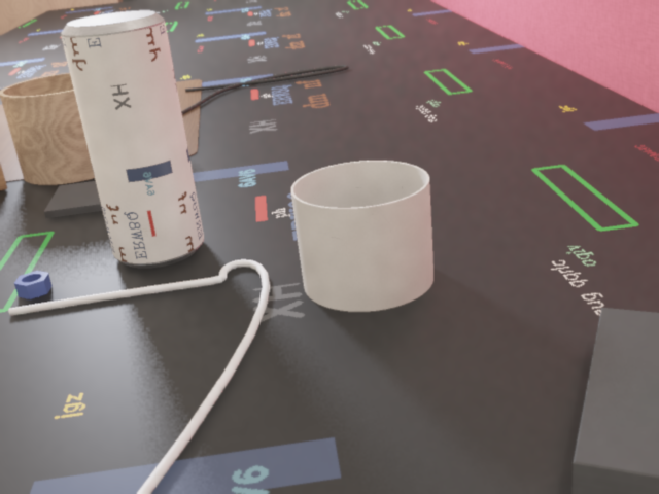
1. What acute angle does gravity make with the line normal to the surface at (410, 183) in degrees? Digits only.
90
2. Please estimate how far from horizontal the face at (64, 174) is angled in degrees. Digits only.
89
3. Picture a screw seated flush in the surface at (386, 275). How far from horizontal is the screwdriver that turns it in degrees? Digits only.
0
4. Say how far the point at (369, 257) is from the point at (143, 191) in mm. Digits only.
136
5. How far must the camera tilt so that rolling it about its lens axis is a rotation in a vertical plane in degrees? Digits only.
24
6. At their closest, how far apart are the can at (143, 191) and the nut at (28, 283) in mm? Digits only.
37
